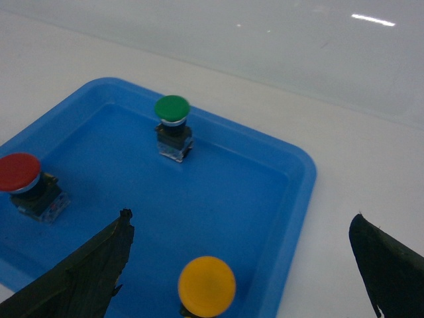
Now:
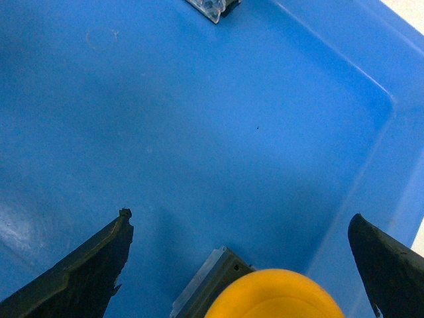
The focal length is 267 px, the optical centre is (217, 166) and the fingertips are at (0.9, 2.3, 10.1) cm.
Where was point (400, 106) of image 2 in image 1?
[291, 177]
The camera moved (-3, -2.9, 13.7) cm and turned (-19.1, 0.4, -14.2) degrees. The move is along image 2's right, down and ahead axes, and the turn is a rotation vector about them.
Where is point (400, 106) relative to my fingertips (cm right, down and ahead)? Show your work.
In image 1: (291, 177)
Lens distortion: small
With the camera's turn undone = (291, 177) rotated by (19.1, -0.4, 14.2) degrees = (297, 105)
Disparity in x = 297 - 400 = -103 px
Pixels from centre = 297 - 217 = 80 px
Depth = (focal length · move right - pixels from centre · move ahead) / disparity = (267 · (-3) - 80 · 13.7) / (-103) = (-801 - 1096) / (-103) = -1897 / (-103) = 18.4 cm
Right of the camera ≈ 12.8 cm
Down from the camera ≈ -4.3 cm
Offset = (right, down, depth) - fingertips = (12.8, -4.3, 18.4) - (0.9, 2.3, 10.1) = (11.9, -6.6, 8.3) cm
If I closed now, would that point be between the fingertips? no
